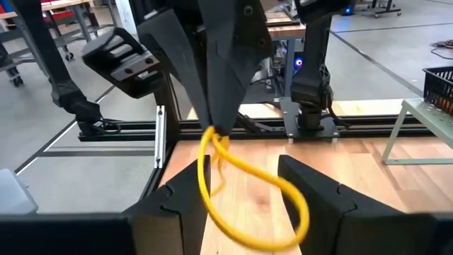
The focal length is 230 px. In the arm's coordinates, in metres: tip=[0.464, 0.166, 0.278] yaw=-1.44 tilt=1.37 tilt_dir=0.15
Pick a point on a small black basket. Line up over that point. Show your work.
Small black basket: at (437, 92)
Spot straight below the gripper: below the picture
Offset right in the picture: about 0.328 m
Offset up in the picture: about 0.263 m
Picture right, in the arm's axes = (cos(yaw), sin(yaw)) = (cos(-1.44), sin(-1.44)) = (0.130, -0.991)
Picture up, in the arm's axes = (-sin(yaw), cos(yaw)) = (0.991, 0.130)
Move = offset right * picture right + offset up * picture up = 0.328 * (0.130, -0.991) + 0.263 * (0.991, 0.130) = (0.303, -0.291) m
Goal = tip + move = (0.464, 0.166) + (0.303, -0.291) = (0.767, -0.125) m
Length of the move = sqrt(0.303^2 + (-0.291)^2) = 0.420 m
Lined up already (within 0.02 m)? 0.420 >= 0.02, so no
